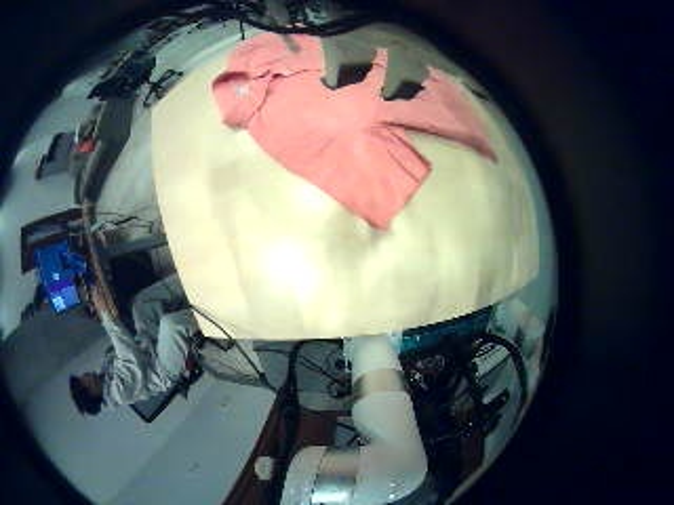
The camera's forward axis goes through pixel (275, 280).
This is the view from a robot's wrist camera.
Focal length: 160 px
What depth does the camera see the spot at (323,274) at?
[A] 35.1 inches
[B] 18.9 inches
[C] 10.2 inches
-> C
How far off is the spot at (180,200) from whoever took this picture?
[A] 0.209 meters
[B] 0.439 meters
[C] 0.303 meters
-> C
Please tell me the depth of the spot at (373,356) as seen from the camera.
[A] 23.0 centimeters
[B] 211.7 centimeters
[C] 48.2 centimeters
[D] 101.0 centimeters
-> A
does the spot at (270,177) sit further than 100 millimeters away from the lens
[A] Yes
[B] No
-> A
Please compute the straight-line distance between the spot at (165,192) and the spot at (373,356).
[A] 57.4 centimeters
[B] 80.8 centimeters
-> A
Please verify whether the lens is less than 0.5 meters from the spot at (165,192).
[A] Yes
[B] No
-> A
